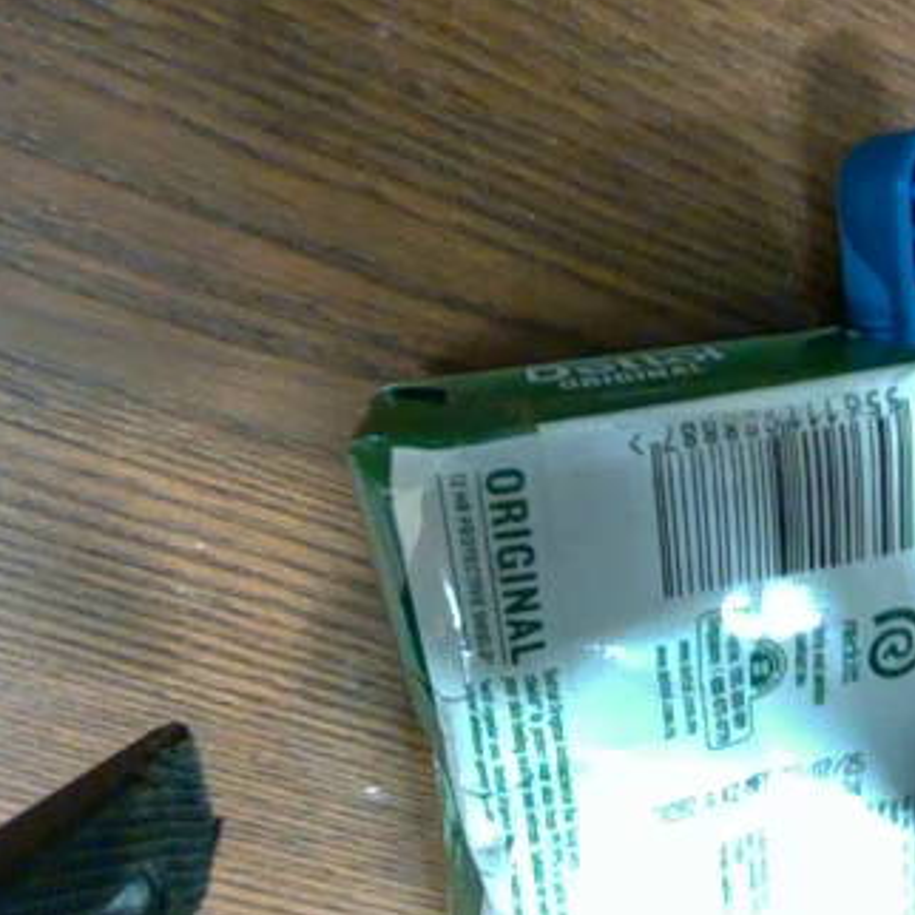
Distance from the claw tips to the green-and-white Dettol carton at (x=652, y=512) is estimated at three centimetres.
